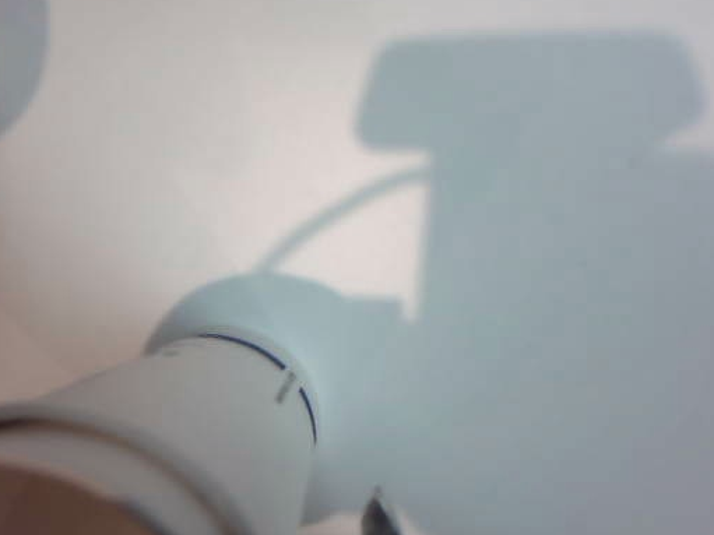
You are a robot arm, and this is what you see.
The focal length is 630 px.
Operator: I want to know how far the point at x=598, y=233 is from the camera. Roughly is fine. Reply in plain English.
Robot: 0.17 meters.
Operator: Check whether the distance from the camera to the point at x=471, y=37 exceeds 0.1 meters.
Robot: Yes
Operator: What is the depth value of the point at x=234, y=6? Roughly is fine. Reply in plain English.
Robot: Roughly 0.17 meters from the viewpoint.
